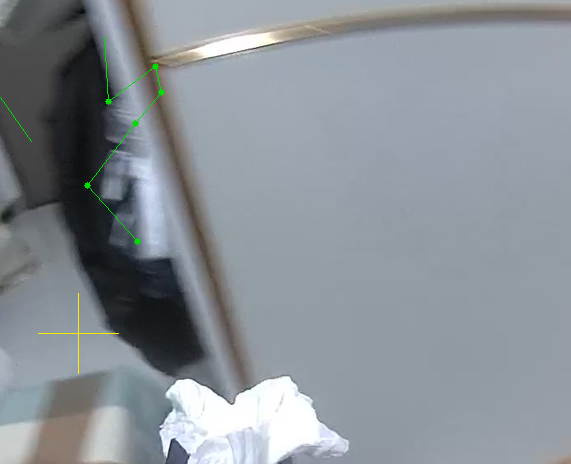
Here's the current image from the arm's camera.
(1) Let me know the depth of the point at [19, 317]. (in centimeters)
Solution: 147.9 centimeters
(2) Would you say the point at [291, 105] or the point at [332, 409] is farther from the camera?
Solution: The point at [332, 409]
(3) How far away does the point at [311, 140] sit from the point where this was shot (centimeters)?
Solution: 35.7 centimeters
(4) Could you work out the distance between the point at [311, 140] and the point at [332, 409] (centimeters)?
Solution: 26.3 centimeters
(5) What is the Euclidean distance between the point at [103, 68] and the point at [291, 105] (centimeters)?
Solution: 26.3 centimeters
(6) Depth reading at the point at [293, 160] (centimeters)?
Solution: 36.2 centimeters
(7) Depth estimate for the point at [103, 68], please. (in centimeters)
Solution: 49.9 centimeters
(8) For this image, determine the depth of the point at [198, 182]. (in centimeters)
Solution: 36.0 centimeters
